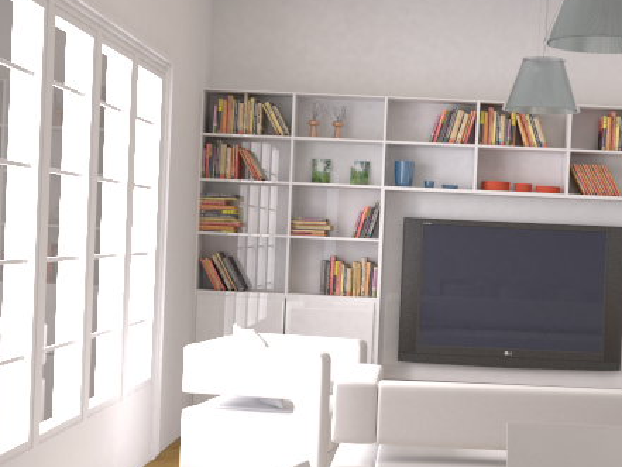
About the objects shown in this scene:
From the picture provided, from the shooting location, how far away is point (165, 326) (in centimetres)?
822

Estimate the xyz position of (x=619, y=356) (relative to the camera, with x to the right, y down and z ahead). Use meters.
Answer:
(2.29, 0.91, 9.13)

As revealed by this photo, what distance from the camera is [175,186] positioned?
836cm

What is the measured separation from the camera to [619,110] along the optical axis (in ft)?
29.9

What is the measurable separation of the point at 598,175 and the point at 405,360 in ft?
6.46

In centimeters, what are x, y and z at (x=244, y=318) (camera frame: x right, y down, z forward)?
(-48, 62, 915)

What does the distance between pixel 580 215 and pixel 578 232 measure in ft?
0.49

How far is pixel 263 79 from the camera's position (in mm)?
9526

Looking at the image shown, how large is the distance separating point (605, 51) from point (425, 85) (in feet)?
14.5

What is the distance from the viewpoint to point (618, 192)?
8.97m

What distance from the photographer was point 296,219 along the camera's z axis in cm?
918

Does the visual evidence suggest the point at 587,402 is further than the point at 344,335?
No

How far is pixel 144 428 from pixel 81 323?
164 centimetres

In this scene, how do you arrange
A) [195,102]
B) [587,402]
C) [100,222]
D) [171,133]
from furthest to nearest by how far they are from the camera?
1. [195,102]
2. [171,133]
3. [100,222]
4. [587,402]

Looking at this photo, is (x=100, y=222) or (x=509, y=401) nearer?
(x=509, y=401)

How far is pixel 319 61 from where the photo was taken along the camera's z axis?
9490 millimetres

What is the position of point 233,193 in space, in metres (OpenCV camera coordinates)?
(-0.57, -0.29, 9.46)

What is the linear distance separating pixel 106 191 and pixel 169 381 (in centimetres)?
206

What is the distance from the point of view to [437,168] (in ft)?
30.6

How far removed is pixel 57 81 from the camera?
5.83 meters

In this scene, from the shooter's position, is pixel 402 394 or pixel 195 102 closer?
pixel 402 394

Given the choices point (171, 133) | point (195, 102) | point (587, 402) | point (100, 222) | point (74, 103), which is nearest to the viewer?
point (587, 402)

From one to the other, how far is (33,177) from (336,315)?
156 inches
